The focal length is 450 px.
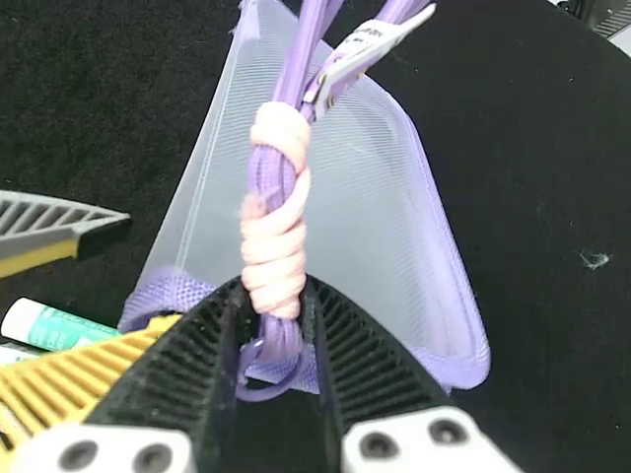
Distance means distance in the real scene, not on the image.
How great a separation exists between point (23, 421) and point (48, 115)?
22.0 centimetres

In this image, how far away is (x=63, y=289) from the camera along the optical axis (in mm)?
240

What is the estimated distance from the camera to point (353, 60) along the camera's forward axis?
11.6 cm

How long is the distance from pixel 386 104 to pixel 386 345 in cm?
22.9

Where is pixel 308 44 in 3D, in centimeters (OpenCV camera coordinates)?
(0.0, -4.6, 11.2)

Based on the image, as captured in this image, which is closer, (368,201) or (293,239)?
(293,239)

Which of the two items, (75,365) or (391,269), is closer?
(75,365)

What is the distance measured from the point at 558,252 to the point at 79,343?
0.295m

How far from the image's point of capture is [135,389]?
8.4 cm

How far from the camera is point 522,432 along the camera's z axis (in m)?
0.273

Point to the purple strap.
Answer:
[268,171]

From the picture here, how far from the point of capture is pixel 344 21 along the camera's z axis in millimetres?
304

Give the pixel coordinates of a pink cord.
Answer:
(271,246)

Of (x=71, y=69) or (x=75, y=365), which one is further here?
(x=71, y=69)

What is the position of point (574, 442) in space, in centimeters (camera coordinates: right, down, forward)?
(16.5, 13.3, 27.9)

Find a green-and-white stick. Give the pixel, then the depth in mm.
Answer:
[48,323], 228 mm

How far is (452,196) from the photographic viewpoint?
0.961 ft

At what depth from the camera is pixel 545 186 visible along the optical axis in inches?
12.16

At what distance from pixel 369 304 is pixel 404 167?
0.301ft

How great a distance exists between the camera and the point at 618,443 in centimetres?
28.5
